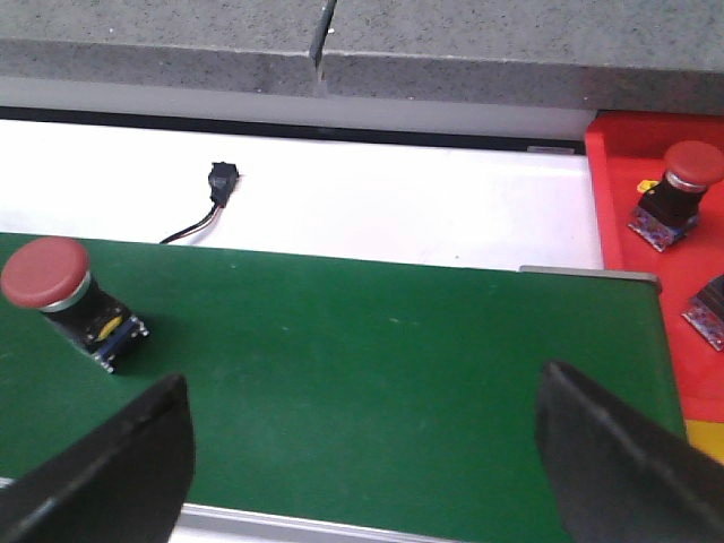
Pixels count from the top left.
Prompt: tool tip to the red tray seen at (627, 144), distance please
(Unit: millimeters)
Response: The gap from the gripper tips to the red tray is around 415 mm.

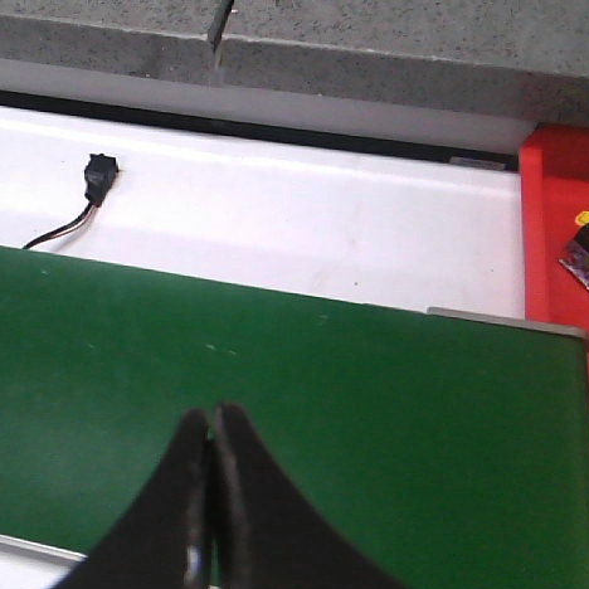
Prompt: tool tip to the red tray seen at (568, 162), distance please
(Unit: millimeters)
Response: The gap from the gripper tips to the red tray is around 415 mm.

